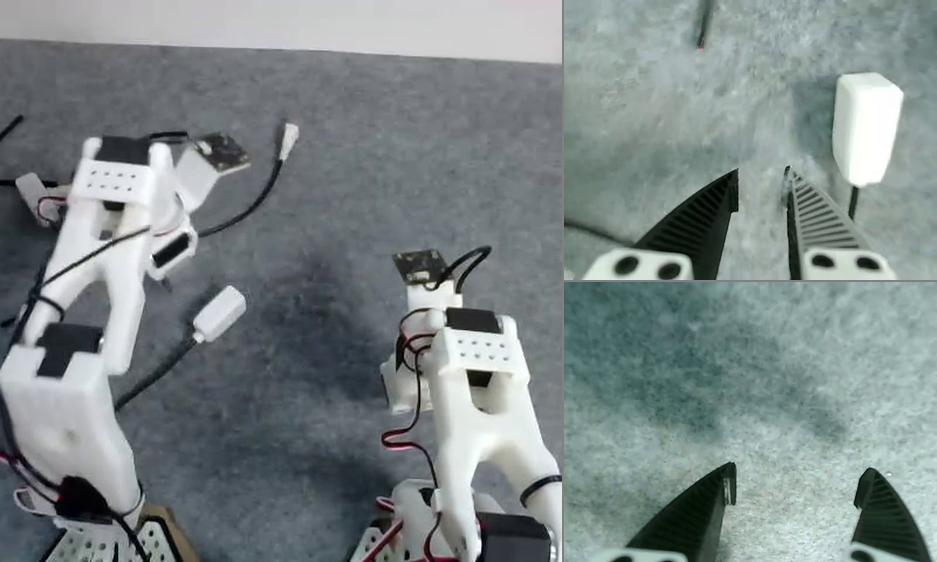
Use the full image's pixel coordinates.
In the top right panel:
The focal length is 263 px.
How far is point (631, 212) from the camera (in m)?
0.17
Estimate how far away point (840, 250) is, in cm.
7.6
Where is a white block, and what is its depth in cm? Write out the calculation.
Location: (867, 128)
Edges: (832, 126), (896, 133)
Span in pixels = sqrt((896 - 832)^2 + (133 - 126)^2) = 64 px
Real span ≈ 3.0 cm
Distance = focal length * real span / span in pixels = 263 * 3.0 / 64 = 12.3 cm
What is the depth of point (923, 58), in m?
0.13
